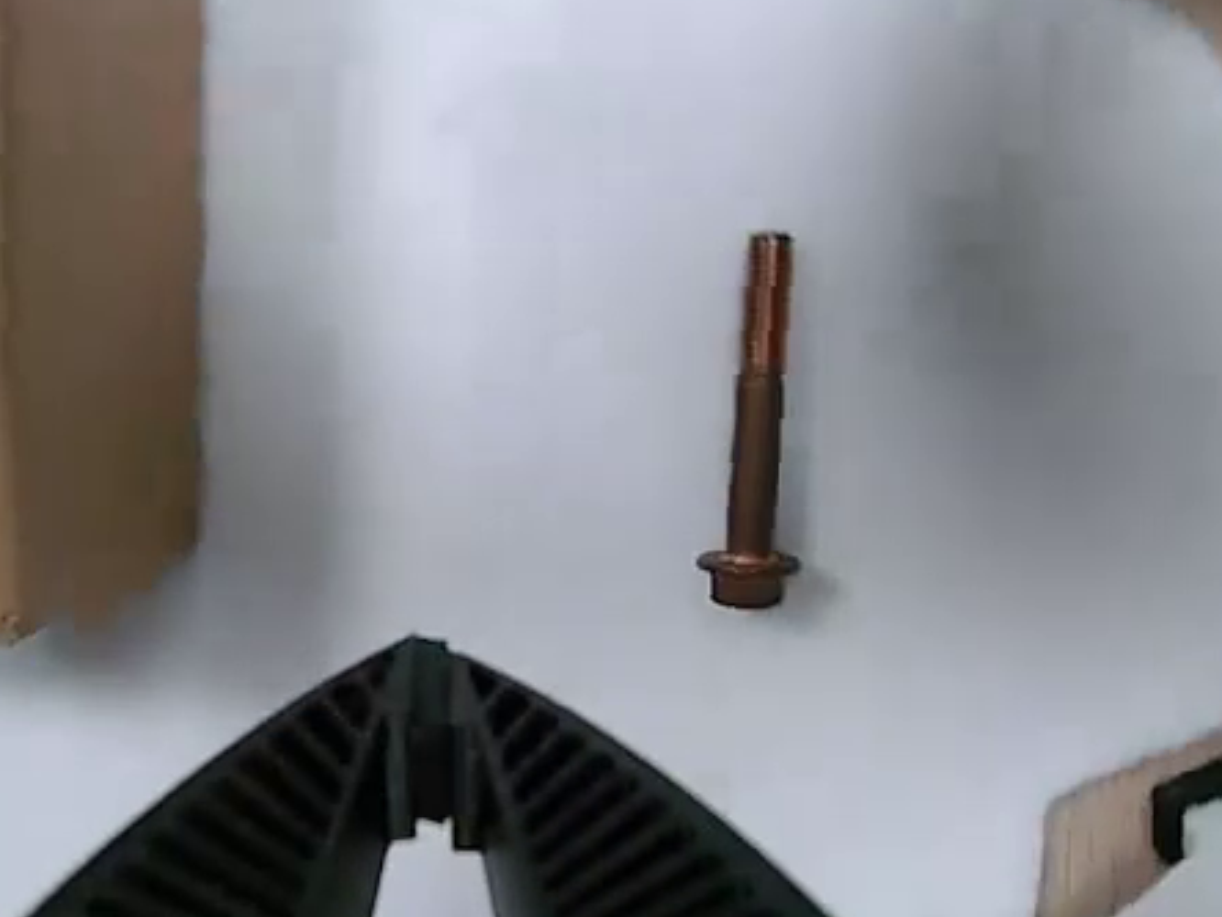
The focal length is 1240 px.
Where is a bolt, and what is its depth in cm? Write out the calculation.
Position in the image: (755, 425)
Edge pixels: (747, 251), (747, 607)
Size in pixels = 607 - 251 = 356 px
Physical size ≈ 6.8 cm
Distance from the camera = focal length × physical size / size in pixels = 1240 × 6.8 / 356 = 23.7 cm
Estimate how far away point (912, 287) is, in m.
0.235
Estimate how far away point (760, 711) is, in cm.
26.0
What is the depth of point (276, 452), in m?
0.283
